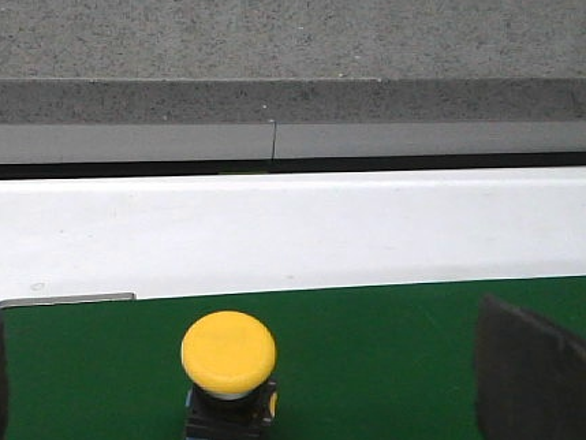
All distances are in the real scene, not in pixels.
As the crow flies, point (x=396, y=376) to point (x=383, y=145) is 266 mm.
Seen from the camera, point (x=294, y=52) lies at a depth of 532 mm.
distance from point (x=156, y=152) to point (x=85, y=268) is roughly 122 mm
